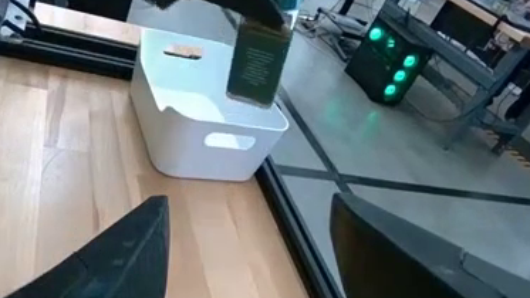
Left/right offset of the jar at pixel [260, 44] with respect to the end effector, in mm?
For the jar at pixel [260, 44]: 36 millimetres right.

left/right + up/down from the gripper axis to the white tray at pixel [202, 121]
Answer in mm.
Move 10 millimetres left and 80 millimetres down.

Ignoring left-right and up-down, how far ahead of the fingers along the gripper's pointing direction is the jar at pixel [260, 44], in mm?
276 millimetres along the approach axis.

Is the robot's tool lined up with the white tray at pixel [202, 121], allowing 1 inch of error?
Nope

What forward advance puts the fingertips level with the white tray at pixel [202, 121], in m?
0.332 metres.

